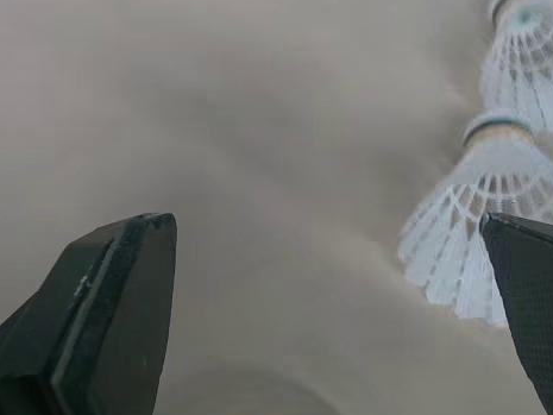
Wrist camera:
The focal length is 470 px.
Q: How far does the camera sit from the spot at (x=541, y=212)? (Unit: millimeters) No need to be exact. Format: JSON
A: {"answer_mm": 155}
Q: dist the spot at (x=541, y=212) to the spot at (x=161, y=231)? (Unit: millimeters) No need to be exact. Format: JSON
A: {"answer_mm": 130}
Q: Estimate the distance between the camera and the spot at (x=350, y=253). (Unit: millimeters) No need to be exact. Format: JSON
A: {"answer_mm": 164}
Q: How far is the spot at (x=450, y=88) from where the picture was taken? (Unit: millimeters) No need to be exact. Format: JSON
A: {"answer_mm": 213}
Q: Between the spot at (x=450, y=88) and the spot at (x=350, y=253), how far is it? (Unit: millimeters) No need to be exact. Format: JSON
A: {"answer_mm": 103}
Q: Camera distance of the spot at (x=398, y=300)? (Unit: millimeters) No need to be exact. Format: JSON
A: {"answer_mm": 156}
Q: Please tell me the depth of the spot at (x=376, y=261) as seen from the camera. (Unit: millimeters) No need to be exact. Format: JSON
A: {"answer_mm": 164}
